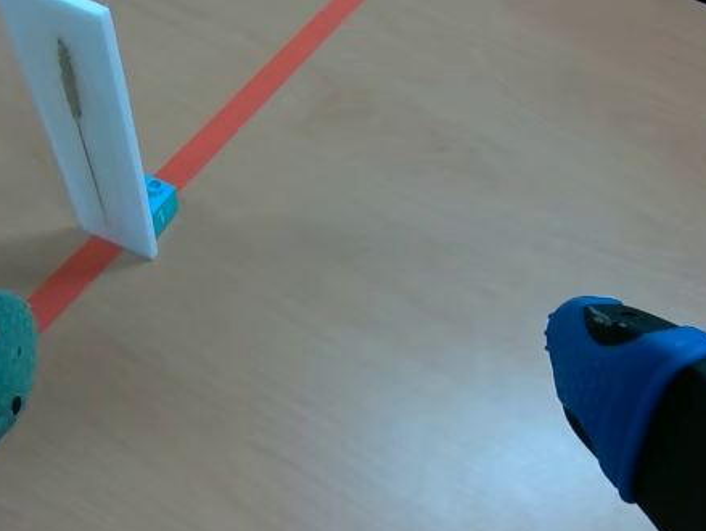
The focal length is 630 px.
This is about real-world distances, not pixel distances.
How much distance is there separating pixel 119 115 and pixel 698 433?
25.4 cm

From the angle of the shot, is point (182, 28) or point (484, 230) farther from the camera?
point (182, 28)

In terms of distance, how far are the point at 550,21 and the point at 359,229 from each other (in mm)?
270

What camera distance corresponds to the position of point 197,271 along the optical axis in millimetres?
349

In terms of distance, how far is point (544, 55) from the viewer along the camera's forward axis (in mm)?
489

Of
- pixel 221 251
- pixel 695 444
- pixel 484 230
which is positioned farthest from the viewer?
pixel 484 230

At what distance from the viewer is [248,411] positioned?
0.306 meters

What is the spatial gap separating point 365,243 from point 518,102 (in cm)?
17.3

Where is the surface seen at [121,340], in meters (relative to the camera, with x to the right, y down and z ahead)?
(-0.119, 0.039, 0.321)

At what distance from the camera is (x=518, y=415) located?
1.044ft

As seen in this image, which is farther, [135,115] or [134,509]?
[135,115]

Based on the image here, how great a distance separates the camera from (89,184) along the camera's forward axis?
32.0 cm

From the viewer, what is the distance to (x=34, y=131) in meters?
0.396

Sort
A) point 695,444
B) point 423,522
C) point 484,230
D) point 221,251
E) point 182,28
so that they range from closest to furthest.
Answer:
point 695,444 → point 423,522 → point 221,251 → point 484,230 → point 182,28

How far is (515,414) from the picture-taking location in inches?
12.54

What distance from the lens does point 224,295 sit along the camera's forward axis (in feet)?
1.122

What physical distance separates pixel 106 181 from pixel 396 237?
0.533ft

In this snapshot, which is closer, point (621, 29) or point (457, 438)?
point (457, 438)

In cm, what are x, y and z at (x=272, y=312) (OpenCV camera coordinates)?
(-4.3, 2.6, 33.9)

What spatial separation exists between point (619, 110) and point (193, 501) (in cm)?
39.0

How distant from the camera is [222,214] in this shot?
37.3 cm

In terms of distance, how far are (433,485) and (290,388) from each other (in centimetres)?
8.4

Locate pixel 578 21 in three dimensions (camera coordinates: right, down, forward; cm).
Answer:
(18.2, -19.7, 51.9)
